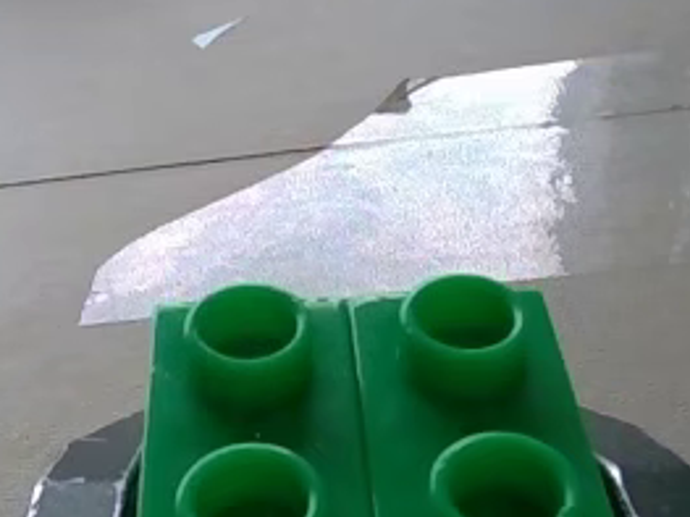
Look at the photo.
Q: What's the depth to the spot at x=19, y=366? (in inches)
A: 5.9 in
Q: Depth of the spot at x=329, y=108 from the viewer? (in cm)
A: 20.1 cm
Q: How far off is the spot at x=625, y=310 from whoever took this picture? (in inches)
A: 5.7 in
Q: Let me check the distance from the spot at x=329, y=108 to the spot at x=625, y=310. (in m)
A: 0.078 m
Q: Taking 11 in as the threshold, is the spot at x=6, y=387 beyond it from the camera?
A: nope
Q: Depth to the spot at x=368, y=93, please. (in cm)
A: 20.5 cm
